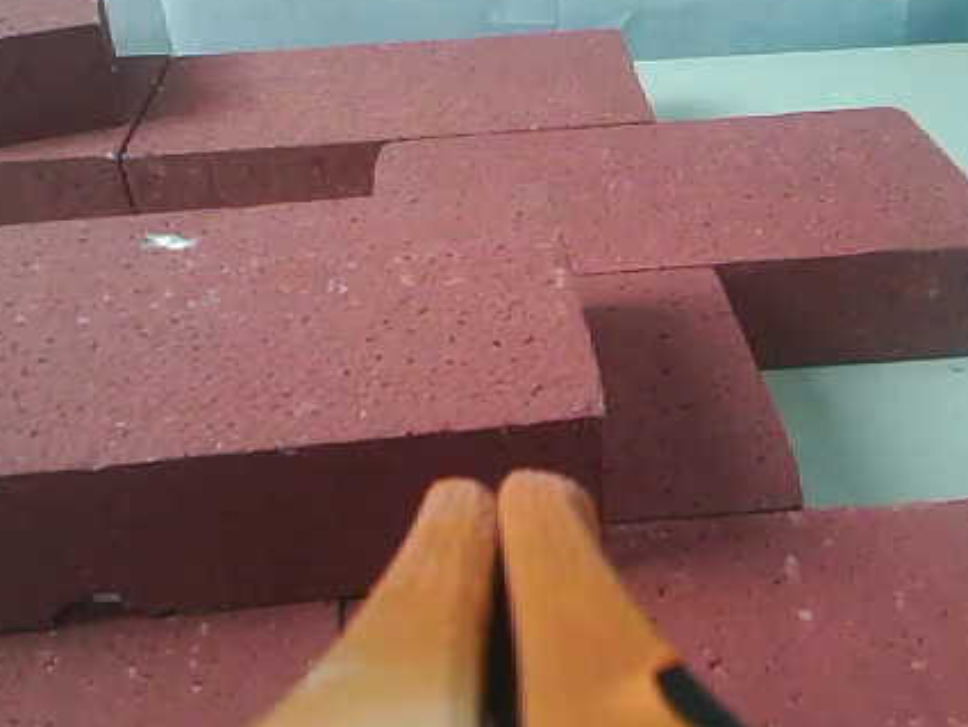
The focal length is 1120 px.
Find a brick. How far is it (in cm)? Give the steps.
Pixel: (280, 123)
Endpoints: (135, 136), (645, 102)
Apparent span = √((645 - 135)² + (136 - 102)²) = 511 px
Physical span ≈ 23.3 cm
Distance = focal length · physical span / apparent span = 1120 · 23.3 / 511 = 51.1 cm
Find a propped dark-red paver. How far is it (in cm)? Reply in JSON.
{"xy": [185, 412], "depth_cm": 26.4}
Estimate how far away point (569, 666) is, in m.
0.080
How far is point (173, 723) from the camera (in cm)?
25.2
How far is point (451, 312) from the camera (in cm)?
29.4
